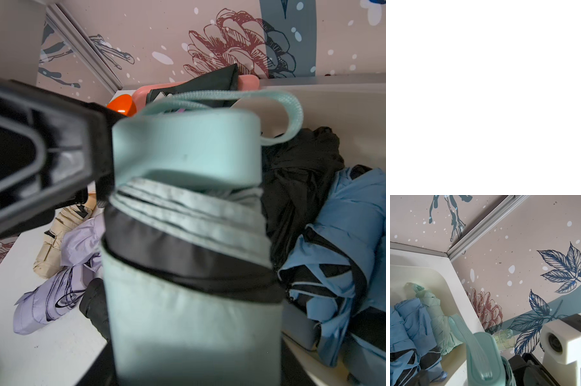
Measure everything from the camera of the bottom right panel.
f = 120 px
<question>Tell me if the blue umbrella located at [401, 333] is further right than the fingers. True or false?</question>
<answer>false</answer>
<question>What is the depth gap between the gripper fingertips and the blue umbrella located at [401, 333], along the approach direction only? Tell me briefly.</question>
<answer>120 millimeters forward.</answer>
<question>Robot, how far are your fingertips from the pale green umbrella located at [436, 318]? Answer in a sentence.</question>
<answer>It's 247 millimeters.</answer>
